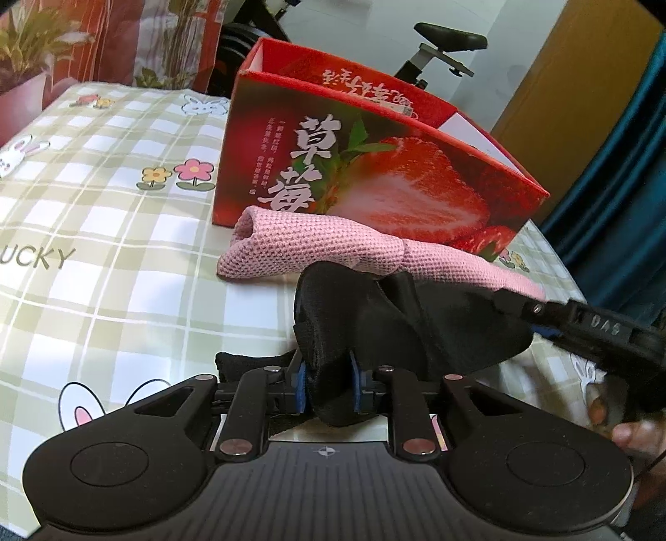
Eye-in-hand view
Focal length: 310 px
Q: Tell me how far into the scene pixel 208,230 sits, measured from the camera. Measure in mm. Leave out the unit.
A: 237
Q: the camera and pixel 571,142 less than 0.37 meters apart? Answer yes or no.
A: no
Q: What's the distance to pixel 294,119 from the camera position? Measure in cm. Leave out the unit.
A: 18.3
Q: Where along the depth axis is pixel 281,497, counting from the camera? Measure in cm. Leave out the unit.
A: 4.6
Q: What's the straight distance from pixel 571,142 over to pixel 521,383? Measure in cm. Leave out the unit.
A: 77.8
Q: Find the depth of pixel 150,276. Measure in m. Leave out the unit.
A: 0.191
